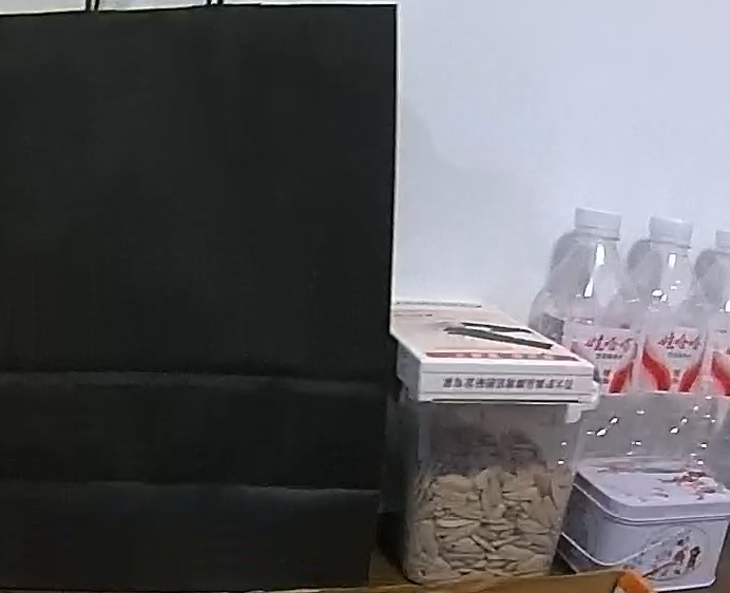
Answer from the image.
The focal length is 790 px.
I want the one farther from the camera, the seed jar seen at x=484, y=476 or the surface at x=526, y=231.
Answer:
The surface at x=526, y=231
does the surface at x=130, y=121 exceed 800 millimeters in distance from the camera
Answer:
No
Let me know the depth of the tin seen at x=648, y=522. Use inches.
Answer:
Approx. 17.6 inches
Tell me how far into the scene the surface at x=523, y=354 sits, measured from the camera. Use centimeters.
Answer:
Approx. 41.1 centimeters
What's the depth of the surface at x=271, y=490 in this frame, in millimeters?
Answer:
Approx. 422 millimeters
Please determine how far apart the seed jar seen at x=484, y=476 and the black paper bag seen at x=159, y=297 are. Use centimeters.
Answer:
Approx. 20.7 centimeters
